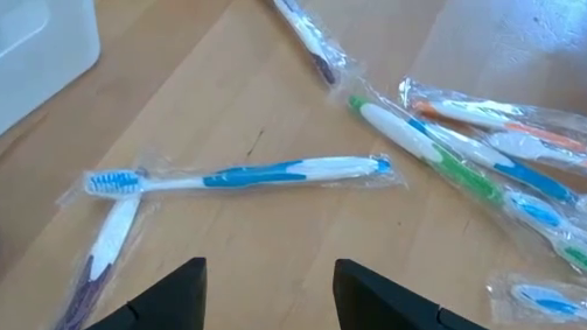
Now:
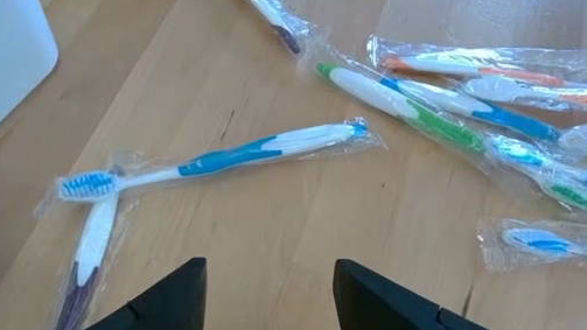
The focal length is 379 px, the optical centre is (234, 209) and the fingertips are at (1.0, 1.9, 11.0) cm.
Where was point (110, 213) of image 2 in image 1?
[130, 213]
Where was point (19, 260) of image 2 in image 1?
[34, 246]
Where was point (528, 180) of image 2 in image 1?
[542, 238]
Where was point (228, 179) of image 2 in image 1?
[251, 196]
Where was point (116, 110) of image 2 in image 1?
[149, 112]
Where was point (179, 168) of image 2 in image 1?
[204, 178]
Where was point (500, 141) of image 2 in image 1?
[519, 197]
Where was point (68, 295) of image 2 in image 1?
[79, 288]
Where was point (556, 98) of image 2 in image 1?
[578, 163]
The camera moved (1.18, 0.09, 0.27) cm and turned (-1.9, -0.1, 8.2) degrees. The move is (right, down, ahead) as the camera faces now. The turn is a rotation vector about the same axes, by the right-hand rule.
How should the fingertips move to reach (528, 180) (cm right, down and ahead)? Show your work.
In image 1: (542, 238)
Lens distortion: small, but the shift is too small to rely on once the turn is undone
Estimated depth ≈ 22.0 cm
Right of the camera ≈ 17.3 cm
Down from the camera ≈ -1.7 cm
Offset = (right, down, depth) - fingertips = (17.3, -1.7, 22.0) - (1.0, 1.9, 11.0) = (16.3, -3.6, 11.0) cm
Between the fingers? no
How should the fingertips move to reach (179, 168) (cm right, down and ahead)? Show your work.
In image 1: (204, 178)
Lens distortion: small
With the camera's turn undone = (204, 178) rotated by (1.9, 0.1, -8.2) degrees = (200, 170)
Disparity in x = 200 - 179 = 21 px
Pixels from centre = 200 - 234 = -34 px
Depth = (focal length × move right - pixels from centre × move ahead) / disparity = (379 × 1.18 - (-34) × 0.27) / 21 = (447.22 - (-9.18)) / 21 = 456.4 / 21 = 21.7 cm
Right of the camera = (x - centre x) × depth / focal length = (179 - 234) × 21.7 / 379 = -3.1 cm
Down from the camera = (y - centre y) × depth / focal length = (168 - 209) × 21.7 / 379 = -2.3 cm
Offset = (right, down, depth) - fingertips = (-3.1, -2.3, 21.7) - (1.0, 1.9, 11.0) = (-4.1, -4.2, 10.7) cm
Between the fingers? no
